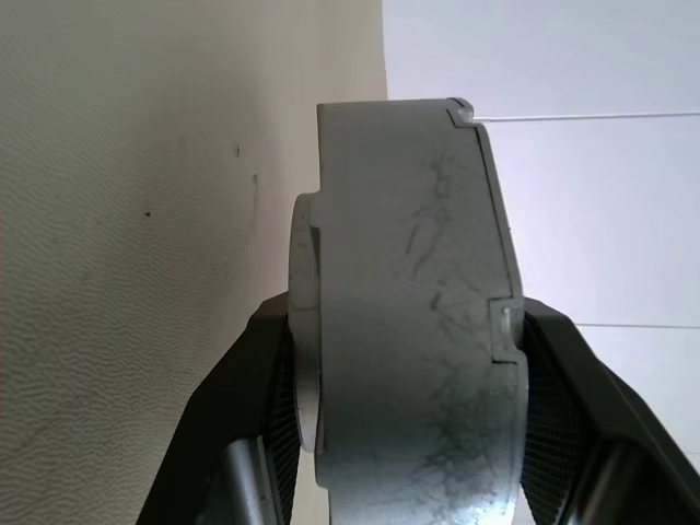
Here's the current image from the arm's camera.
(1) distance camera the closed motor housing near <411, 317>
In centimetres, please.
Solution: 6.8
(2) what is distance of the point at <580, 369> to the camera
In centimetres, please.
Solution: 6.8
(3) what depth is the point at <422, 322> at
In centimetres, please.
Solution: 6.8
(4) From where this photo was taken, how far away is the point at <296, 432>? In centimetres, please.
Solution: 7.7
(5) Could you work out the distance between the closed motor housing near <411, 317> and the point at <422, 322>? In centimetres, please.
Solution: 0.2
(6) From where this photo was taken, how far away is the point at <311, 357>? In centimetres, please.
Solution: 7.1
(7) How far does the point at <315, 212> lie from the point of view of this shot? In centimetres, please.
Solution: 7.6
